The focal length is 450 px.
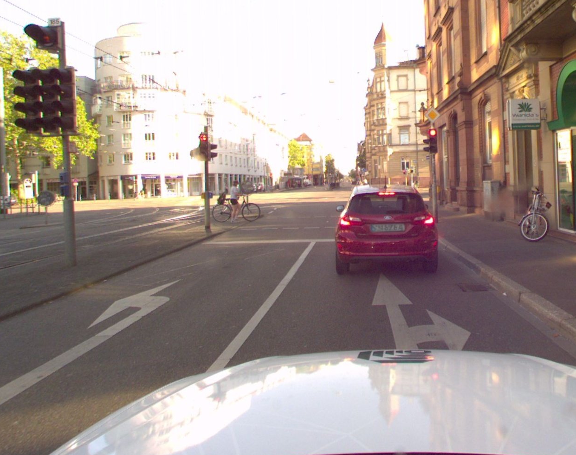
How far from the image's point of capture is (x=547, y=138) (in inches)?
363

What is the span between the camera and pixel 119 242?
13072 millimetres

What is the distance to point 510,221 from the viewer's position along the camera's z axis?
11.5 metres

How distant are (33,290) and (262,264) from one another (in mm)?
3379

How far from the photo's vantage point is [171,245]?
11515 mm

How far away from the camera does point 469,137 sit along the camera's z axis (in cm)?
1607

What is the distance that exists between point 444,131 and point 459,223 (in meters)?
9.20

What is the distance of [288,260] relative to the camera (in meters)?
9.16

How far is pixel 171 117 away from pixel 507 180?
63.4m

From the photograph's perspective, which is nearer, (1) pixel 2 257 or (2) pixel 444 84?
(1) pixel 2 257

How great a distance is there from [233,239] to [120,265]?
4168mm

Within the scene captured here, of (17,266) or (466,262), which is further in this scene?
(17,266)

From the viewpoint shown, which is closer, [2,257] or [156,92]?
[2,257]

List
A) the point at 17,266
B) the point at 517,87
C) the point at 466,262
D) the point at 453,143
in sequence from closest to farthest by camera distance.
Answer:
the point at 466,262
the point at 17,266
the point at 517,87
the point at 453,143

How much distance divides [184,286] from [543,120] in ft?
27.5

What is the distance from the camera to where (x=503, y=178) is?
502 inches

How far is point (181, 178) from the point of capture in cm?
7080

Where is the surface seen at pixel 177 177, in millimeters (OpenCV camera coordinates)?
(-15116, -7505, 70620)

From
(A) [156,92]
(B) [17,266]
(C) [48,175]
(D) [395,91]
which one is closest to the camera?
(B) [17,266]

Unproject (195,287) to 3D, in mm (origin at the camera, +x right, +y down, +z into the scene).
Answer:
(-1258, 842, 7250)

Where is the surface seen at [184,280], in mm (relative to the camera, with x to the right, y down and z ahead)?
(-1526, 792, 7861)

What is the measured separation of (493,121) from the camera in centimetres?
1339

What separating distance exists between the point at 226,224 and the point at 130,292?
10.2m
